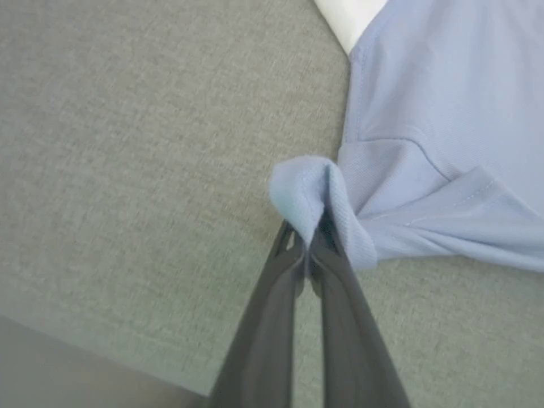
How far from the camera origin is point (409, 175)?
0.143 meters

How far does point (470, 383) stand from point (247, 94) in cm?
20.2

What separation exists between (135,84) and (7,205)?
8.4cm

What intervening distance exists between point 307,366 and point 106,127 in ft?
0.512

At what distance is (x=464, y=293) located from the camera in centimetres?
14.5

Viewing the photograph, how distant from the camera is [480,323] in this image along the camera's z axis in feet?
0.471

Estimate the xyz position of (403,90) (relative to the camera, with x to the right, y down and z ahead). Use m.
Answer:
(0.079, -0.069, 0.157)

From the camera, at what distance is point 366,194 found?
0.467 feet

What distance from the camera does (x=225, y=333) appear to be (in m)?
0.135

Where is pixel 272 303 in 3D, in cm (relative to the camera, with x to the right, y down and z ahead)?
(0.0, 2.4, 6.8)

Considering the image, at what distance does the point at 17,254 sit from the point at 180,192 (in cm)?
7.6

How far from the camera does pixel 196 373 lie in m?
0.131

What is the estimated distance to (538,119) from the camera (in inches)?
6.91

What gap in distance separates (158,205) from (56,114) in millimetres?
70

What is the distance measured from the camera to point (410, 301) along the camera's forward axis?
14.3 cm

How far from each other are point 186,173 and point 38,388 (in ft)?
0.376

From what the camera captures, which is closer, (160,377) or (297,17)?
(160,377)

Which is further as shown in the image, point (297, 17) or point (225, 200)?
point (297, 17)

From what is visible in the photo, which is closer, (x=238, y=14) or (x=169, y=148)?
(x=169, y=148)

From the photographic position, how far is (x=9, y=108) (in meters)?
0.141

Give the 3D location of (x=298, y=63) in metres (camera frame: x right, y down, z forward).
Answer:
(0.016, -0.085, 0.163)
